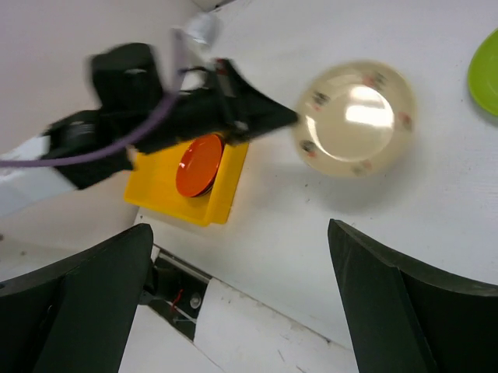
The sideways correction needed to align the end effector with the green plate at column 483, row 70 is 0.290 m right.
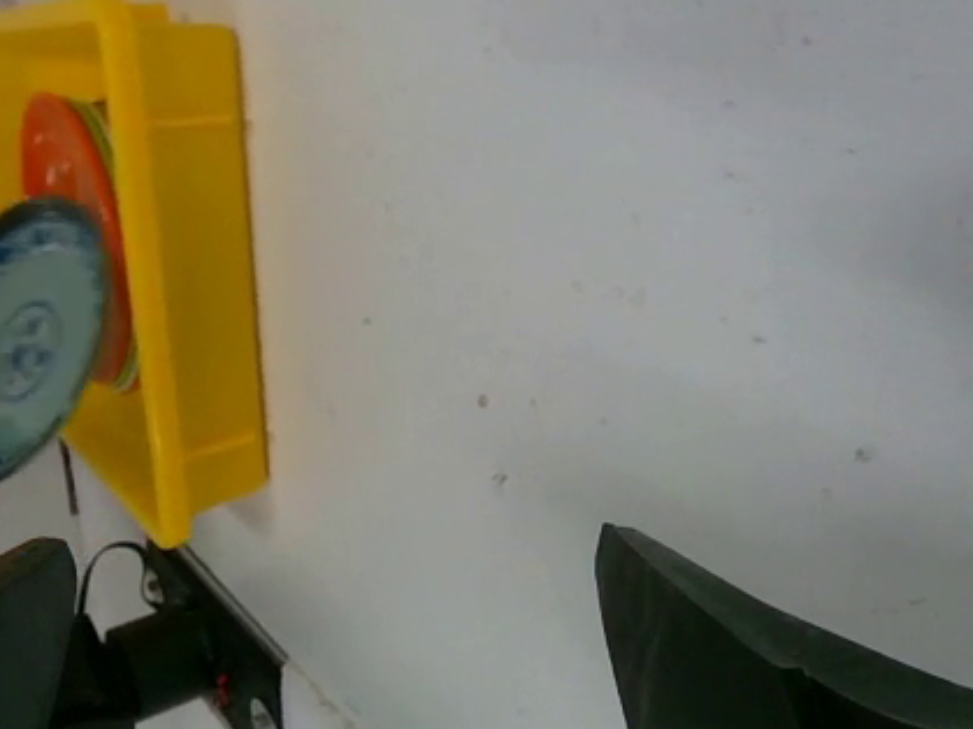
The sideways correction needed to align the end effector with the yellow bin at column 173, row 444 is 0.081 m left.
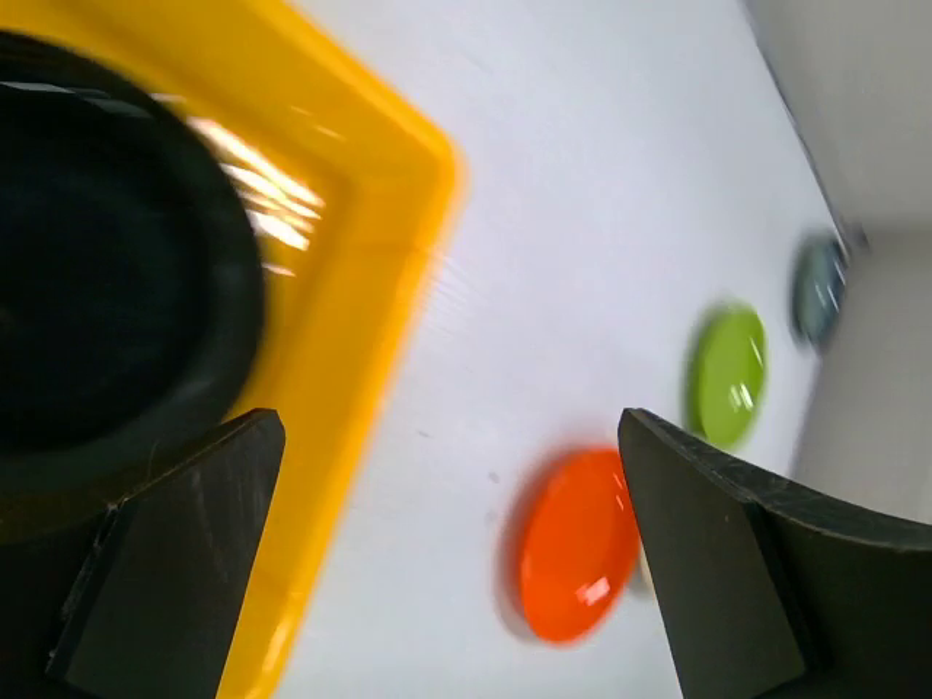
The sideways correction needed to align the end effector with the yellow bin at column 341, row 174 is 0.054 m left.
